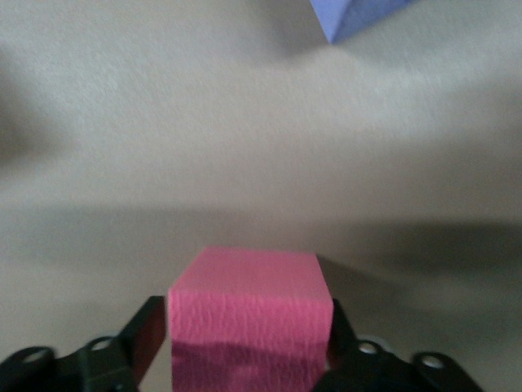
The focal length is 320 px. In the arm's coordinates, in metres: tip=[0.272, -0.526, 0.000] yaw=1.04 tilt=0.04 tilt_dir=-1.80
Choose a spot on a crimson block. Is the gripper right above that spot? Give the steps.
Crimson block: pixel (249, 322)
Spot straight below the gripper: (243, 319)
Offset right in the picture ≈ 0.007 m
Offset up in the picture ≈ 0.024 m
Picture right, in the arm's axes = (cos(yaw), sin(yaw)) = (cos(1.04), sin(1.04)) = (0.506, 0.862)
Picture up, in the arm's axes = (-sin(yaw), cos(yaw)) = (-0.862, 0.506)
Move = offset right * picture right + offset up * picture up = 0.007 * (0.506, 0.862) + 0.024 * (-0.862, 0.506) = (-0.017, 0.018) m
Target = tip + move = (0.272, -0.526) + (-0.017, 0.018) = (0.255, -0.508) m
Distance to move = sqrt((-0.017)^2 + 0.018^2) = 0.025 m
Lined up (within 0.02 m)? 0.025 >= 0.02, so no
